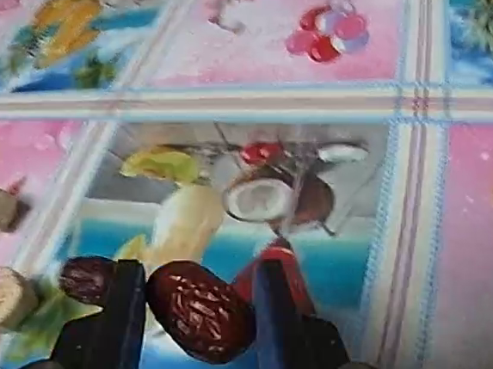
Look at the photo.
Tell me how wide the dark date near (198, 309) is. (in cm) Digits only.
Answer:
1.7
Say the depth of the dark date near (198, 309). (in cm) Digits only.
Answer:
10.9
